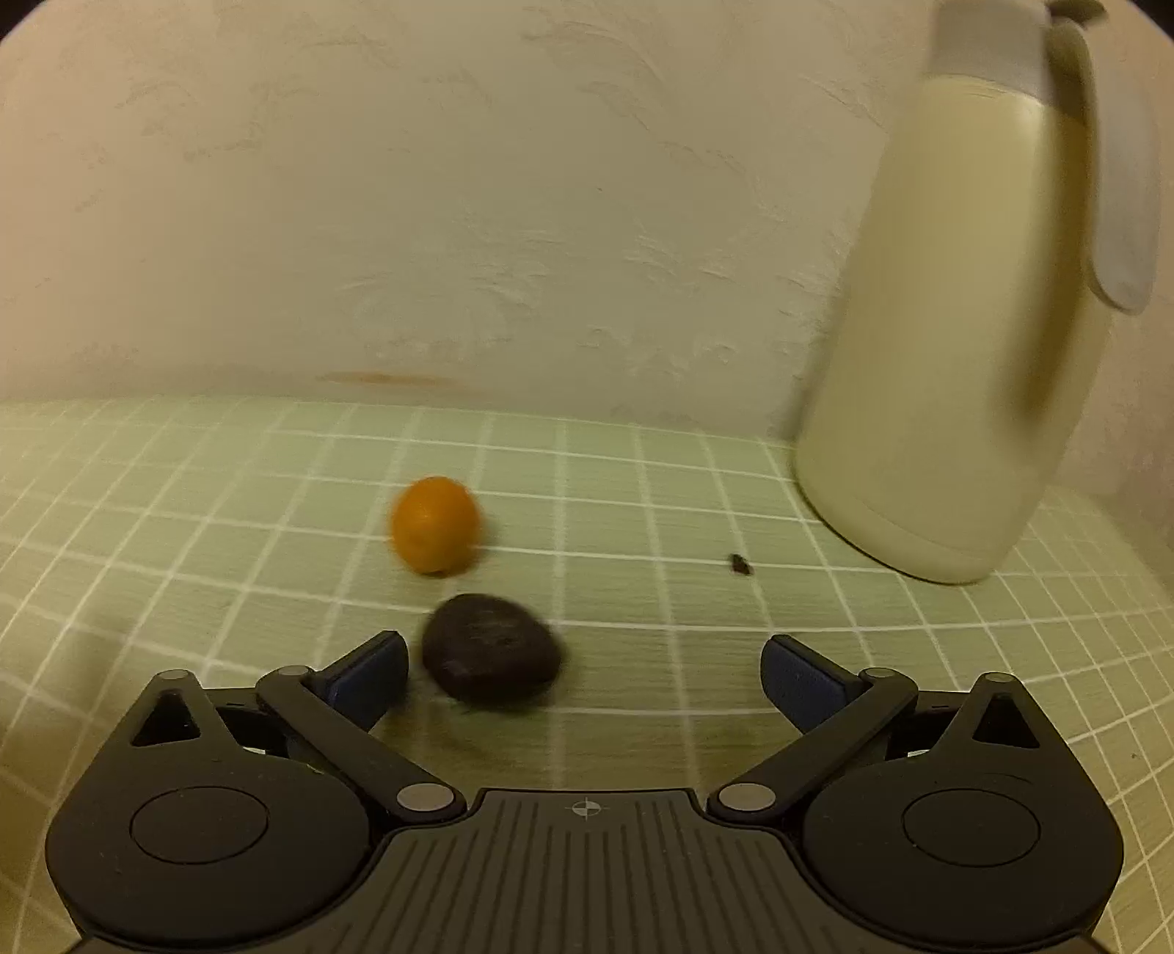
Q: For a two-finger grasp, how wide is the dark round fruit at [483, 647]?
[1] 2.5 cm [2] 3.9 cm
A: [2] 3.9 cm
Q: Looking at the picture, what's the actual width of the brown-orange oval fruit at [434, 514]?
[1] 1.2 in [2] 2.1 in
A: [1] 1.2 in
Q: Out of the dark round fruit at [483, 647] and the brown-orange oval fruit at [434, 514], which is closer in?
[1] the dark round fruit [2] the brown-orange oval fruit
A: [1] the dark round fruit
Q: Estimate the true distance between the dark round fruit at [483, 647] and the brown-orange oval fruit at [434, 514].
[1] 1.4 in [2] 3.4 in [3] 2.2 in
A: [3] 2.2 in
